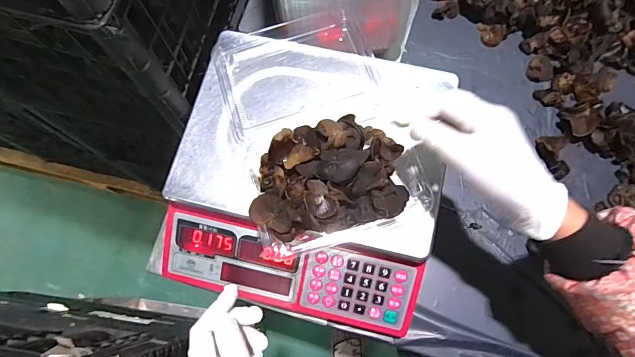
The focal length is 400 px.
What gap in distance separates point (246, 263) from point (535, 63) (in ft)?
1.568

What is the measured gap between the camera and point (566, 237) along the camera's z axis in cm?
30.3

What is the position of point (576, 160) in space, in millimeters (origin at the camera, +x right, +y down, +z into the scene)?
(344, -24, 533)

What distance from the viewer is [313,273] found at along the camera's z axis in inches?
17.88

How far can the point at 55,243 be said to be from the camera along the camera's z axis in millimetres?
1333

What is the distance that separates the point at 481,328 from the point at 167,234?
0.392 metres

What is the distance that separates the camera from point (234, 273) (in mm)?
472

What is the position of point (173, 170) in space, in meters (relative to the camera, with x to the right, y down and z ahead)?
(-0.158, -0.009, 0.440)

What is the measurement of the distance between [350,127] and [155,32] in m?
0.250

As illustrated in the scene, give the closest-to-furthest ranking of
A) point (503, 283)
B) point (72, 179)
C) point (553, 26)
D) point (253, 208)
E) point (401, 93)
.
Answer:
1. point (253, 208)
2. point (401, 93)
3. point (503, 283)
4. point (553, 26)
5. point (72, 179)

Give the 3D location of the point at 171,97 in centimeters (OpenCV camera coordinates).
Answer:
(-19.0, -10.5, 52.4)

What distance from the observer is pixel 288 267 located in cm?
45.7

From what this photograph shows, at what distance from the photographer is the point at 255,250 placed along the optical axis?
18.07 inches

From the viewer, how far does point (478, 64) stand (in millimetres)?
586

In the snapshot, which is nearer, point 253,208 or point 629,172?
point 253,208

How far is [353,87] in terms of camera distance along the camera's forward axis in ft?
1.485

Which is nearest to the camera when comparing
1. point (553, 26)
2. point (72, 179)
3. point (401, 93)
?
point (401, 93)

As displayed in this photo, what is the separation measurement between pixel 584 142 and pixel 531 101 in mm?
86

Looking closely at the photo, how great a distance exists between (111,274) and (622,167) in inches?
54.26

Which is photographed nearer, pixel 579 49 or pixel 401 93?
pixel 401 93

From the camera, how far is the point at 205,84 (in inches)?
18.33

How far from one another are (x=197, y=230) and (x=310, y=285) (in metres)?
0.146

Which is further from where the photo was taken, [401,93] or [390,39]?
[390,39]
